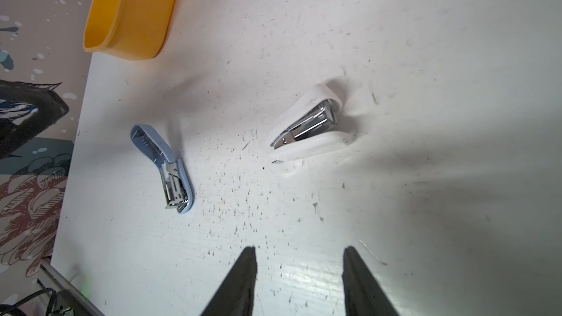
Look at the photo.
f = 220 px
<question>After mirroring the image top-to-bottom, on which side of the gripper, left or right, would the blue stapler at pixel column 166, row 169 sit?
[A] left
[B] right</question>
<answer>[A] left</answer>
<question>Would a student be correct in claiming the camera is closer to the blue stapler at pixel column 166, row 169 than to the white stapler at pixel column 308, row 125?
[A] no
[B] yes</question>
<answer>[A] no</answer>
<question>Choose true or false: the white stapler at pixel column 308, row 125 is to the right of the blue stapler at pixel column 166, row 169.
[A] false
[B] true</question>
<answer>[B] true</answer>
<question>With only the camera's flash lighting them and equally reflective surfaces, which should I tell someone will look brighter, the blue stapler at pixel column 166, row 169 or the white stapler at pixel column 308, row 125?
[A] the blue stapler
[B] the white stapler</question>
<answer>[B] the white stapler</answer>
